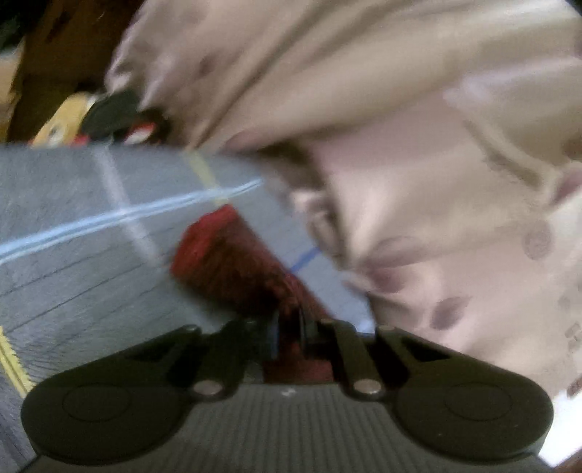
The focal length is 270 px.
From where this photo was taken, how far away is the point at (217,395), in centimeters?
5.6 cm

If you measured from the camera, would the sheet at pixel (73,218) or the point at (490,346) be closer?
the sheet at pixel (73,218)

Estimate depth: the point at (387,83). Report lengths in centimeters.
29.9 cm

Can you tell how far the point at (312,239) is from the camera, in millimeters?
326 mm

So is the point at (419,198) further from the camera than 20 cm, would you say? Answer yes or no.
yes

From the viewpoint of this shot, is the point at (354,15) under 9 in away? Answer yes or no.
no

